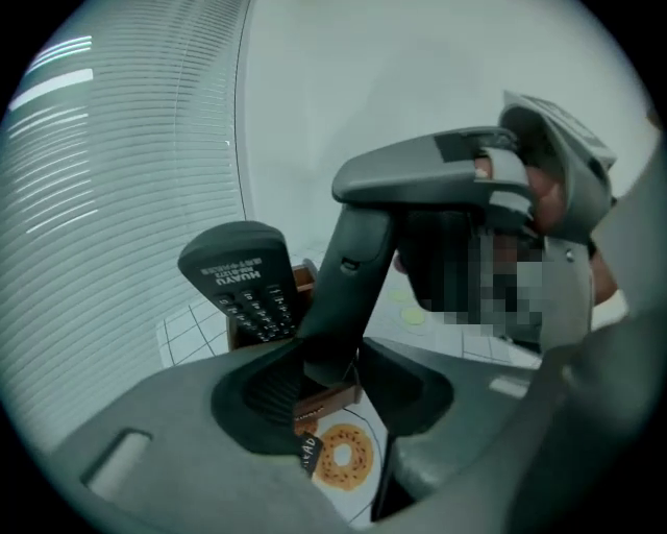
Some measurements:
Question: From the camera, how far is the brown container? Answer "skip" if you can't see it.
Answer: ~7.2 inches

